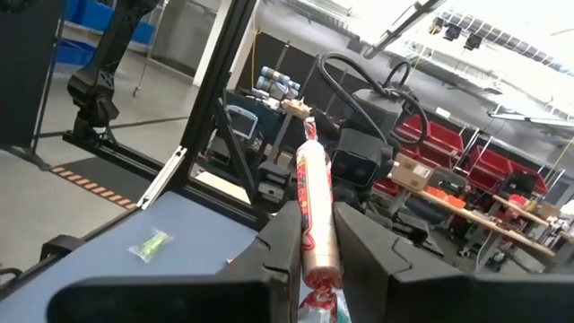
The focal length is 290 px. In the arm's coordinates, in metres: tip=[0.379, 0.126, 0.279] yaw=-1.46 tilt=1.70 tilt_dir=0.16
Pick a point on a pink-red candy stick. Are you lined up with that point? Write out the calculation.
Pink-red candy stick: at (316, 211)
Spot straight below the gripper: (317, 212)
Offset right in the picture ~ -0.003 m
Offset up in the picture ~ -0.010 m
Picture right, in the arm's axes = (cos(yaw), sin(yaw)) = (cos(-1.46), sin(-1.46)) = (0.111, -0.994)
Picture up, in the arm's axes = (-sin(yaw), cos(yaw)) = (0.994, 0.111)
Move = offset right * picture right + offset up * picture up = -0.003 * (0.111, -0.994) + (-0.010) * (0.994, 0.111) = (-0.010, 0.002) m
Goal = tip + move = (0.379, 0.126) + (-0.010, 0.002) = (0.369, 0.128) m
Length of the move = sqrt((-0.010)**2 + 0.002**2) = 0.010 m
Lined up (within 0.02 m)? 0.010 < 0.02, so yes
